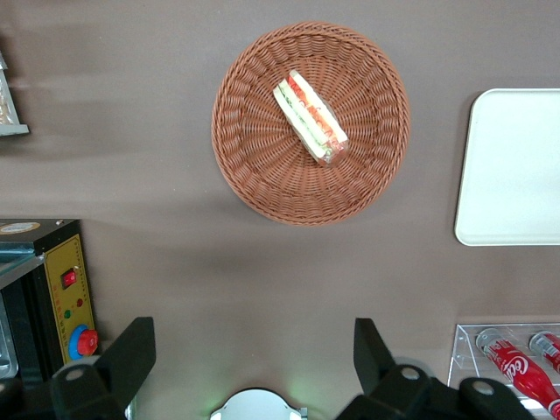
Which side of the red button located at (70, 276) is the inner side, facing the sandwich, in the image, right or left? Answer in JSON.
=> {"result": "right"}
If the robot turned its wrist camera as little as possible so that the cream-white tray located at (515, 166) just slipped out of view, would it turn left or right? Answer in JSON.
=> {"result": "left"}
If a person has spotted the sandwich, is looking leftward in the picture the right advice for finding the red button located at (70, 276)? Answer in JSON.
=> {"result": "yes"}
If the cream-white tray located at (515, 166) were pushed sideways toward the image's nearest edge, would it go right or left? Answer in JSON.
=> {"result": "right"}
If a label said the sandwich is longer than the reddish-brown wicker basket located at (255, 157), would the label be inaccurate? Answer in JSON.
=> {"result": "yes"}
